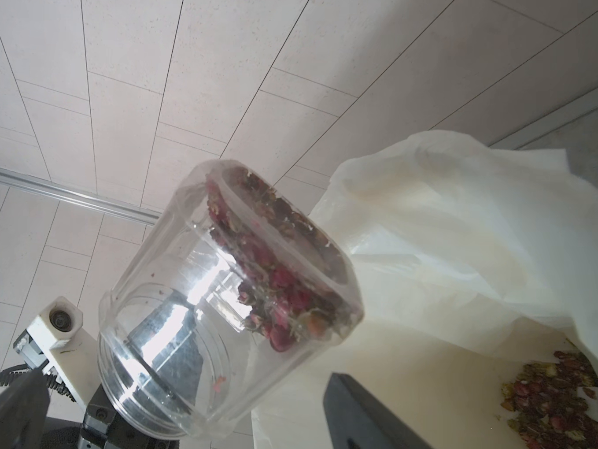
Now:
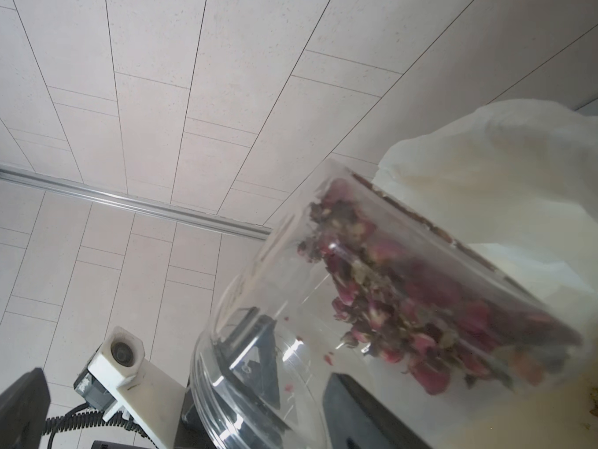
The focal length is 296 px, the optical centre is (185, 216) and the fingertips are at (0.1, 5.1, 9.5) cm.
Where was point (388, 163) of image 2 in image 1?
[338, 178]
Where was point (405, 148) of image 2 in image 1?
[352, 166]
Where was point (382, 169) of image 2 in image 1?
[333, 183]
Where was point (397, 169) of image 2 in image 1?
[346, 184]
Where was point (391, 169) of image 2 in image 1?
[340, 184]
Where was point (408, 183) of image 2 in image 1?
[354, 196]
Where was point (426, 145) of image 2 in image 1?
[368, 164]
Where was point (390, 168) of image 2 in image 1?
[340, 182]
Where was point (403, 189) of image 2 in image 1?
[349, 202]
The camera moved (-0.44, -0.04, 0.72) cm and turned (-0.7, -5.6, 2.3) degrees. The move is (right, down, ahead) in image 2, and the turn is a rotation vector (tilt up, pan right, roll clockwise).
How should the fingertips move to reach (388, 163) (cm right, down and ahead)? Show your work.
Match in image 1: (338, 178)
Lens distortion: small
Without the rotation = (338, 178) rotated by (0.7, 5.6, -2.3) degrees = (375, 165)
Shift in x = 375 - 388 = -13 px
Pixels from centre = 375 - 185 = 190 px
Depth = (focal length × move right - pixels from centre × move ahead) / shift = (296 × (-0.44) - 190 × 0.72) / (-13) = (-130.24 - 136.8) / (-13) = -267.04 / (-13) = 20.5 cm
Right of the camera ≈ 14.1 cm
Down from the camera ≈ -3.4 cm
From the fingertips = (right, down, depth) - fingertips = (14.1, -3.4, 20.5) - (0.1, 5.1, 9.5) = (14.0, -8.5, 11.0) cm
Between the fingers? no
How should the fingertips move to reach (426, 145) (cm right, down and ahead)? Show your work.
Match in image 1: (368, 164)
Lens distortion: small
Without the rotation = (368, 164) rotated by (0.7, 5.6, -2.3) degrees = (409, 148)
Shift in x = 409 - 426 = -17 px
Pixels from centre = 409 - 185 = 224 px
Depth = (focal length × move right - pixels from centre × move ahead) / shift = (296 × (-0.44) - 224 × 0.72) / (-17) = (-130.24 - 161.28) / (-17) = -291.52 / (-17) = 17.1 cm
Right of the camera ≈ 14.0 cm
Down from the camera ≈ -3.8 cm
From the fingertips = (right, down, depth) - fingertips = (14.0, -3.8, 17.1) - (0.1, 5.1, 9.5) = (13.9, -8.9, 7.6) cm
Between the fingers? no
